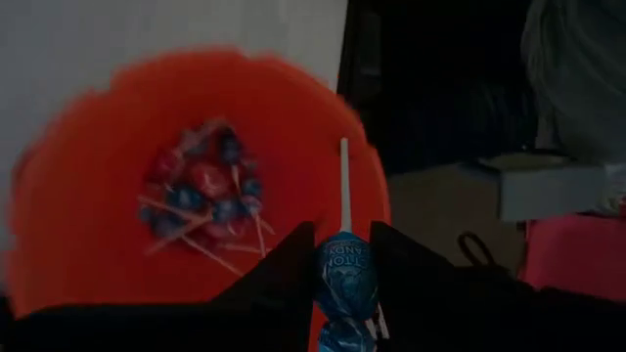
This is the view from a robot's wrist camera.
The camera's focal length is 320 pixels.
How far away from the viewer does the blue-wrapped lollipop located at column 341, row 269 sit (cm)? Answer in a sentence.
Answer: It's roughly 9.0 centimetres from the lens.
If you stretched a string from the lollipop-filled orange bucket located at column 88, row 196 straight to the blue-wrapped lollipop located at column 341, row 269, how long would it be (cm)? Tell me briefly.
Answer: Best guess: 16.4 centimetres.
For this image, determine the depth of the lollipop-filled orange bucket located at column 88, row 196. Give it in cm. Answer in a sentence.
Answer: It's 17.9 centimetres away.
quick check: the surface at column 1, row 162 or the surface at column 188, row 98 closer to cam? Tell me briefly.
Answer: The surface at column 188, row 98.
I'd like to know the distance between the surface at column 1, row 162 and the surface at column 558, row 43. Give it in cm. Tell me briefly.
Answer: 65.5 centimetres
